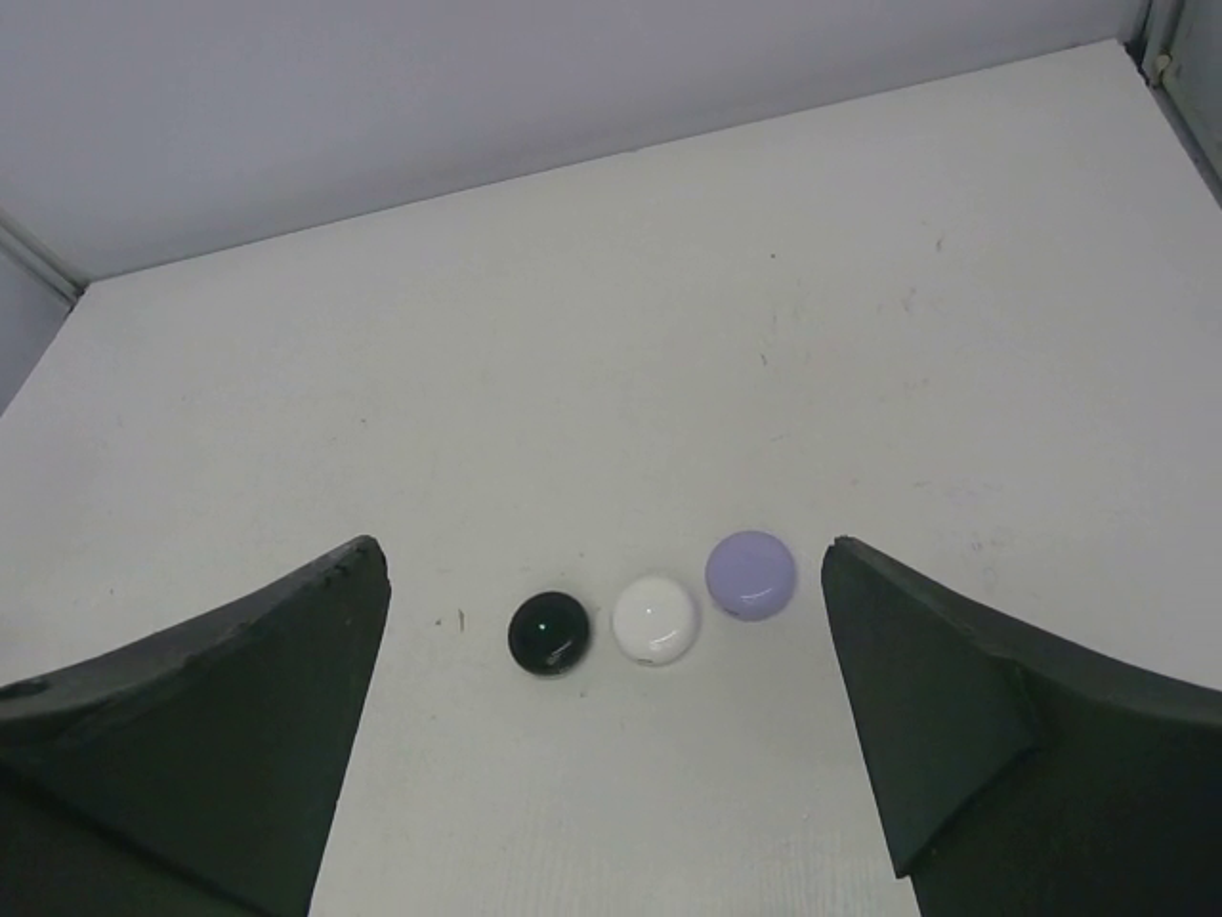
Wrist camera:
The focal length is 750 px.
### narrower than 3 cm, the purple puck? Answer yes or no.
No.

